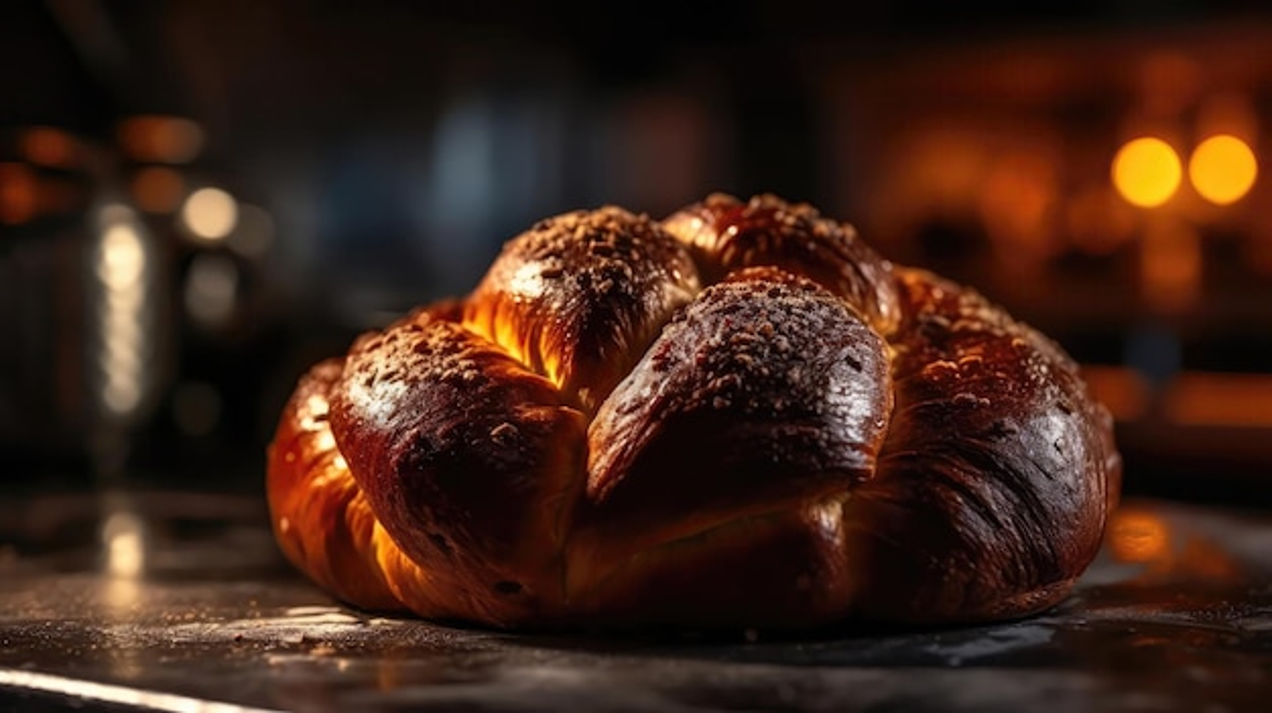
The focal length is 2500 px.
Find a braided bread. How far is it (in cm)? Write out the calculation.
Position in the image: (700, 439)
Opposite edges: (273, 439), (1108, 433)
Apparent size = √((1108 - 273)² + (439 - 433)²) = 835 px
Physical size ≈ 24.0 cm
Depth = focal length × physical size / apparent size = 2500 × 24.0 / 835 = 71.9 cm
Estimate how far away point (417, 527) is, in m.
0.712
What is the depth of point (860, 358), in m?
0.718
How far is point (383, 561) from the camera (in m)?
0.751
